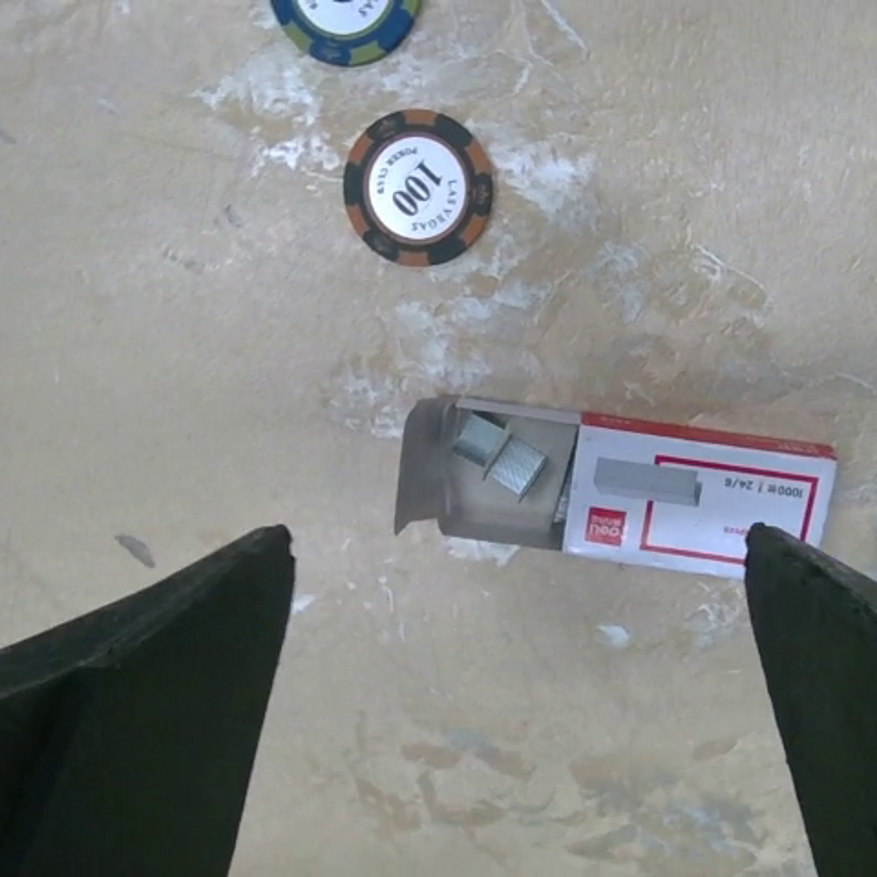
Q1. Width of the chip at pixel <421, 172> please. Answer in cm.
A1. 3.9 cm

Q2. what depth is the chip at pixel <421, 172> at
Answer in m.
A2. 0.207 m

